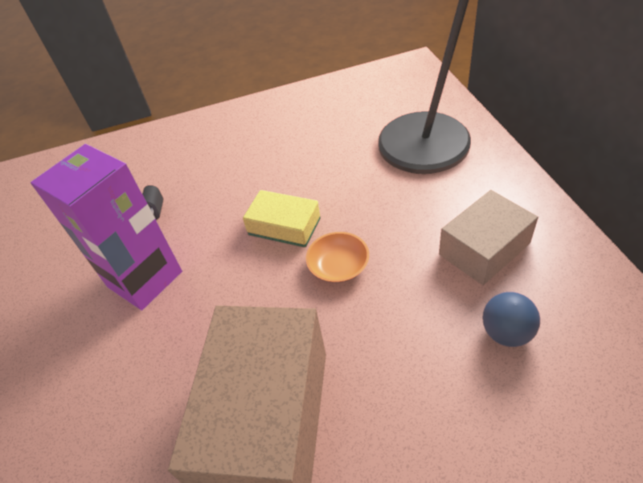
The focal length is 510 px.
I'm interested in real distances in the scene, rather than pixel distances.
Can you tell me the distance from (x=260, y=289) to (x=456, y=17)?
410mm

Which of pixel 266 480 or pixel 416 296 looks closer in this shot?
pixel 266 480

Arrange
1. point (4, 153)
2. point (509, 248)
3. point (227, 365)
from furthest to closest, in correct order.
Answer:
point (4, 153) > point (509, 248) > point (227, 365)

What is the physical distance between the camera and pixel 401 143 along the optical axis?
0.748 metres

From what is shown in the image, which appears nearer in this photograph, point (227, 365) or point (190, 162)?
point (227, 365)

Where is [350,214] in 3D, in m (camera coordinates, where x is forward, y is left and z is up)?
(0.690, -0.040, 0.037)

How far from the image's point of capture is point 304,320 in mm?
478

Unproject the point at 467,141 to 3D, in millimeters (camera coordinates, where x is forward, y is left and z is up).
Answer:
(734, -212, 145)

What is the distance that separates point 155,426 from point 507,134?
0.621 m

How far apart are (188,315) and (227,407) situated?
8.09 inches

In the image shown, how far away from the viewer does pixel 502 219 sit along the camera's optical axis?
0.590m

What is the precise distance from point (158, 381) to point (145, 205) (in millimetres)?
194

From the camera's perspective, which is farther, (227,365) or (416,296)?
(416,296)

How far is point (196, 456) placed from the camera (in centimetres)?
40.6

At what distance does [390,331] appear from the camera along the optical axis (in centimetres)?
56.6

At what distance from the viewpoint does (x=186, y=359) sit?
57.2 cm

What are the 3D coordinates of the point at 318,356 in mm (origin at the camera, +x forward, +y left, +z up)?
(504, 3, -114)

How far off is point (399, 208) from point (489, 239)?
0.149 m

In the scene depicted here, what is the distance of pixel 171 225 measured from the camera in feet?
2.347

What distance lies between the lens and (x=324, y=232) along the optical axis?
67.4 centimetres

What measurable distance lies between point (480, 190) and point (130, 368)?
49.8 cm

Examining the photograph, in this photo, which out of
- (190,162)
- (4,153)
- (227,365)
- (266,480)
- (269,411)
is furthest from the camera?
(4,153)

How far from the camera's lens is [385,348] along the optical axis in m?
0.552
